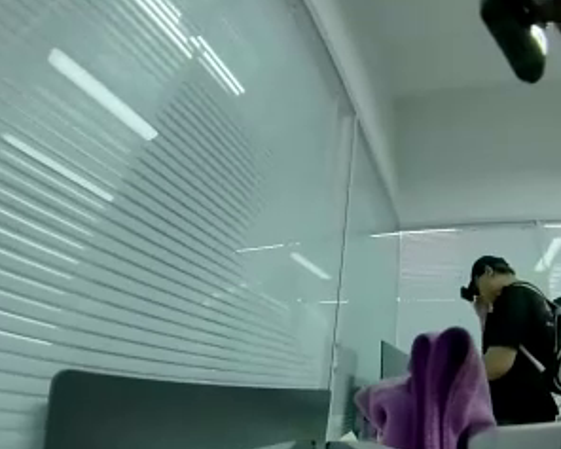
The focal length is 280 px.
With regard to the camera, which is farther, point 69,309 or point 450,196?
point 450,196

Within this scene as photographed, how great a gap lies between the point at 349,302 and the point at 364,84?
54.60 inches

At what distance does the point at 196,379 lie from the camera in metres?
0.482

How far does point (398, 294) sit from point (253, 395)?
2.014m

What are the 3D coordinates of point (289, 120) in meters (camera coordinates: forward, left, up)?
(0.957, -0.024, 0.343)

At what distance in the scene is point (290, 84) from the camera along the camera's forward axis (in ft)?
3.319

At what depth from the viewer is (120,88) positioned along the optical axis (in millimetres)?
459

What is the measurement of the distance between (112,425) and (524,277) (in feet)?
8.535

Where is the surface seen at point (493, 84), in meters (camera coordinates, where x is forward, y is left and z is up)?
(2.427, -2.040, 1.551)

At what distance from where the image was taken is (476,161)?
2.299 m

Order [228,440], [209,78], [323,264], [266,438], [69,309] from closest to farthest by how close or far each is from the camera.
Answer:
[69,309]
[228,440]
[266,438]
[209,78]
[323,264]

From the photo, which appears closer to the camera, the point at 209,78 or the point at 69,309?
the point at 69,309

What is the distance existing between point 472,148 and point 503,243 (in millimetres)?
946

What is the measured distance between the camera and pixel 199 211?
58.2 centimetres

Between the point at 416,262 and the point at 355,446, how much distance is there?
2.472m

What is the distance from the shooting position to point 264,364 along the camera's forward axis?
0.655 metres

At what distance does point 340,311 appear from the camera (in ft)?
3.516

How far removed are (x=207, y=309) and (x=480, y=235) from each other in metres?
2.382

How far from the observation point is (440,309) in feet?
6.535

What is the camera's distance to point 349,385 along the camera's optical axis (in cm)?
107.6

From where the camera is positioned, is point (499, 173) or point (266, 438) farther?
point (499, 173)

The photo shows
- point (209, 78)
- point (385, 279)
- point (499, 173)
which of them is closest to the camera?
point (209, 78)

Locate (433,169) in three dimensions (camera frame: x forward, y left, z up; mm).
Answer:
(2476, -1374, 564)
